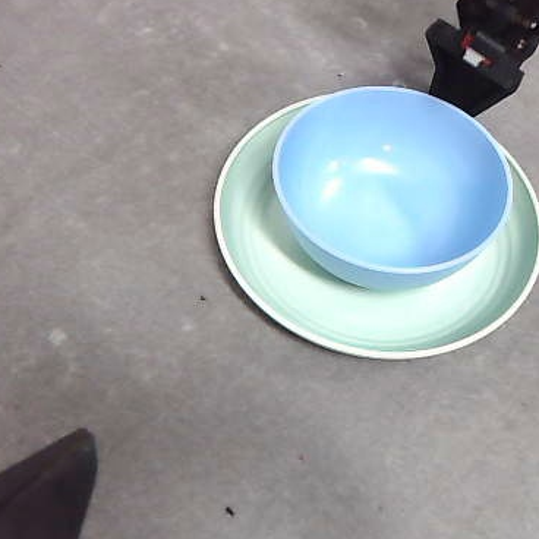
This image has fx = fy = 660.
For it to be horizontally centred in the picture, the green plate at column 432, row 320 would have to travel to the left.
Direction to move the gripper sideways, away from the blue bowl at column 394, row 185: left.
